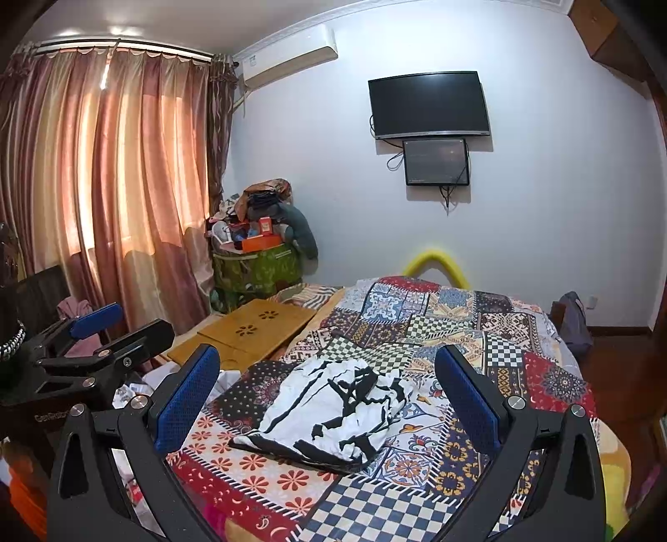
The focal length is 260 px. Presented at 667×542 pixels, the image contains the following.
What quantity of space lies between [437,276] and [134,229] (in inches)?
79.63

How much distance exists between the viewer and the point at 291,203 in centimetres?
194.7

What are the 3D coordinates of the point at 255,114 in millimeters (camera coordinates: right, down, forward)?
(-613, -1432, 1865)

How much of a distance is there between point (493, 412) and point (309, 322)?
34.90 inches

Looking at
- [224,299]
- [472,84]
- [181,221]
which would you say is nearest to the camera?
[472,84]

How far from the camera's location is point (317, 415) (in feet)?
1.255

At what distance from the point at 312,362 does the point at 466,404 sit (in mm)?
470

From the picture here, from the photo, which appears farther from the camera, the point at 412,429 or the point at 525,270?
the point at 525,270

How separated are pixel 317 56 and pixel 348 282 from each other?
1790mm

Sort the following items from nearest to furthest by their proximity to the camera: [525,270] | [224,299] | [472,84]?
1. [472,84]
2. [525,270]
3. [224,299]

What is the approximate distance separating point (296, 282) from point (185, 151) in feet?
4.590

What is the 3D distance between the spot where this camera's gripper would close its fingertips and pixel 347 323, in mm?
708

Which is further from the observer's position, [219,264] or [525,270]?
[219,264]

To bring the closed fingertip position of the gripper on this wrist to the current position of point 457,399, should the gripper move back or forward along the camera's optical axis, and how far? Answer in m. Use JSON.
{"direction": "back", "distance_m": 0.041}

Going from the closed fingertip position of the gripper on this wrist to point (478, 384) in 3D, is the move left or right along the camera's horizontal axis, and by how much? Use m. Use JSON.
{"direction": "right", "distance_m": 0.056}

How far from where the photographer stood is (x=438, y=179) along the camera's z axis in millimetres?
1352

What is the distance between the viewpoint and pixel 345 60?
4.551ft

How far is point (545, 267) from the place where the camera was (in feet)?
3.985

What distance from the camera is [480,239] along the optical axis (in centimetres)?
139.9

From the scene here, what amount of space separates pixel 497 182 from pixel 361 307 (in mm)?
1196

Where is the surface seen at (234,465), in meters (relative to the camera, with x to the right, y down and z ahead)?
(-0.128, 0.263, 0.272)

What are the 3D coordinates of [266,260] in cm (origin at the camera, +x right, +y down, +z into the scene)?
(-39.4, -11.2, 168.0)

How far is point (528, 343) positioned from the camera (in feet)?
1.796

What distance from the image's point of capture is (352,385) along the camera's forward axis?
41.1 cm

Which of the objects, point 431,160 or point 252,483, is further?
point 431,160

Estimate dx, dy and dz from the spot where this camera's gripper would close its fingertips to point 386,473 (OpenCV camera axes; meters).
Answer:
(0.071, 0.197, 0.106)

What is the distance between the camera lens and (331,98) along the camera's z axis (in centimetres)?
154.4
